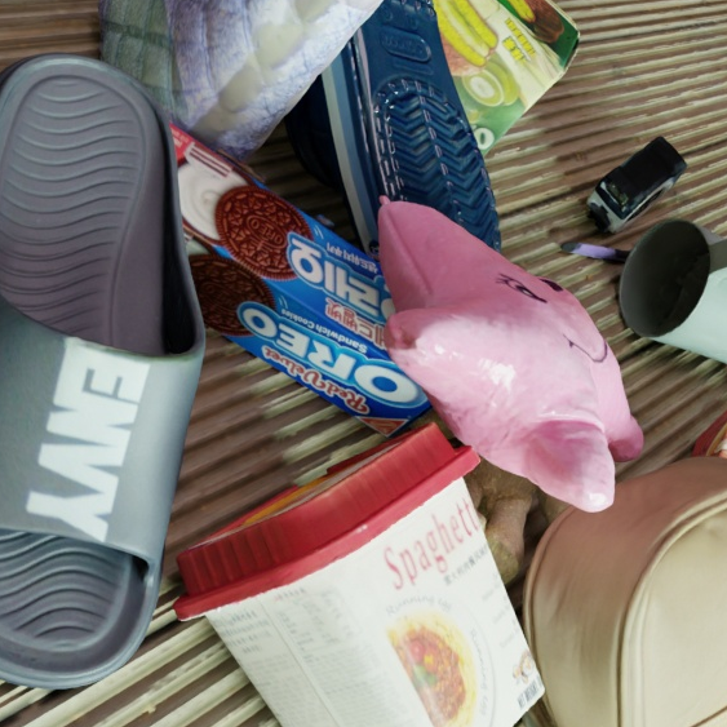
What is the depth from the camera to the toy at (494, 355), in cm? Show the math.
Opposite edges: (384, 280), (643, 437)
True size across the line of sight ~ 13.9 cm
Size in the image = sqrt((643 - 384)**2 + (437 - 280)**2) = 303 px
Focal length ~ 1180 px
Depth = focal length * true size / size in the image = 1180 * 13.9 / 303 = 54.1 cm
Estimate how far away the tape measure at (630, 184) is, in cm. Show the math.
Opposite edges: (592, 220), (676, 148)
True size across the line of sight ~ 7.9 cm
Size in the image = sqrt((676 - 592)**2 + (220 - 148)**2) = 111 px
Depth = focal length * true size / size in the image = 1180 * 7.9 / 111 = 84.0 cm
